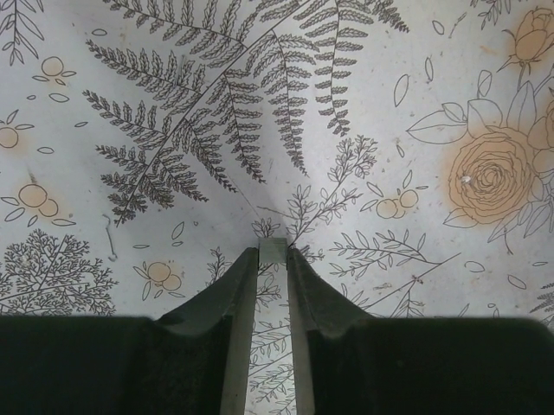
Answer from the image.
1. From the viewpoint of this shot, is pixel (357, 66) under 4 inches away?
nope
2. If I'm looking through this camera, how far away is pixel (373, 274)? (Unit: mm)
157
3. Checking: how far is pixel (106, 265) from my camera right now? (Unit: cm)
14.8
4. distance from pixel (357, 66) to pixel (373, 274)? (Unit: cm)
9.1
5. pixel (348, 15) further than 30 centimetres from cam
nope
